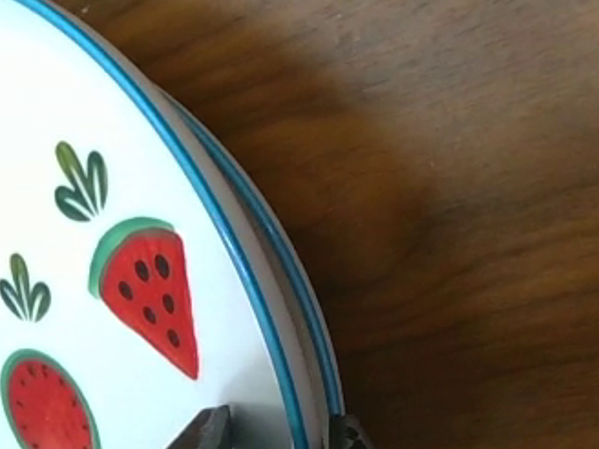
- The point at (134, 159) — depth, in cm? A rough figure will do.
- about 16 cm
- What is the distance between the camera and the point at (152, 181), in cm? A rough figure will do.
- about 16 cm
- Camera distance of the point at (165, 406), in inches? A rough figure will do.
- about 7 in
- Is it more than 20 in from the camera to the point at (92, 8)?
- no
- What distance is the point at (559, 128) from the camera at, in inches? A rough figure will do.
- about 6 in
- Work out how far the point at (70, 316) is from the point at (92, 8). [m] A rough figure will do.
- about 0.08 m
